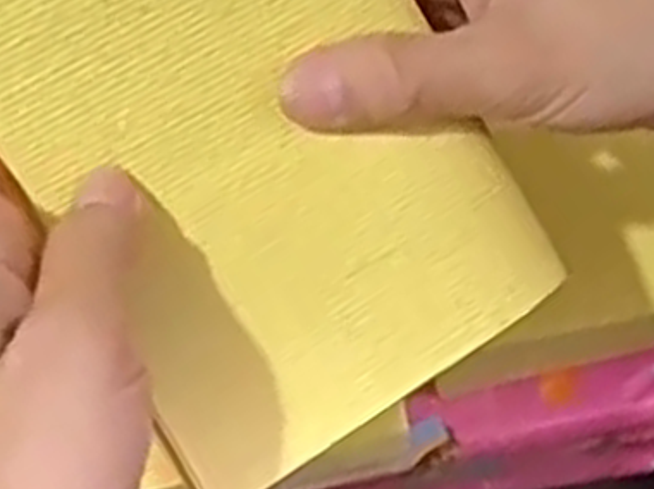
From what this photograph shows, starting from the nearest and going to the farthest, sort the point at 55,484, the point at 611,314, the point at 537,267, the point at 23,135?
the point at 55,484
the point at 23,135
the point at 537,267
the point at 611,314

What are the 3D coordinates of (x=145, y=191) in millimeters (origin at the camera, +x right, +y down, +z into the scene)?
(-43, -13, 323)

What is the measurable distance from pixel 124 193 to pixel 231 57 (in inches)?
1.68

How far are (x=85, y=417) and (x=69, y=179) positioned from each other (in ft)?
0.240

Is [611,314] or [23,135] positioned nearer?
[23,135]

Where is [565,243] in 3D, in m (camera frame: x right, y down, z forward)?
(0.080, 0.000, 0.454)

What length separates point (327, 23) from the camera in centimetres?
33.0

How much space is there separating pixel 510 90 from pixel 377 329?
0.067 metres

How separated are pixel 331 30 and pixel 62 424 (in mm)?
120

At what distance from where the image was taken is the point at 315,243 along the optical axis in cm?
33.3

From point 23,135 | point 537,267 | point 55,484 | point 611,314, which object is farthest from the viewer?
point 611,314

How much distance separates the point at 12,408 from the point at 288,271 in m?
0.085

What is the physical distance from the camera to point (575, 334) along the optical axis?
1.481 feet

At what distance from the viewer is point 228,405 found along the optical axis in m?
0.323

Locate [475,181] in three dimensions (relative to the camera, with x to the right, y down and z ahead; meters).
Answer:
(0.038, -0.016, 0.344)

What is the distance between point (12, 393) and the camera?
0.270 m

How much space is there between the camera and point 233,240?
0.328 metres

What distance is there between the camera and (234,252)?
12.92 inches

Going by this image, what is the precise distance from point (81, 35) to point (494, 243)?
0.377 ft

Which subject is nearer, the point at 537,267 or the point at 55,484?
the point at 55,484

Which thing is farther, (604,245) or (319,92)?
(604,245)

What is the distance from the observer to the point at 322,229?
0.333 metres

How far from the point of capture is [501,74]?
32.4 cm
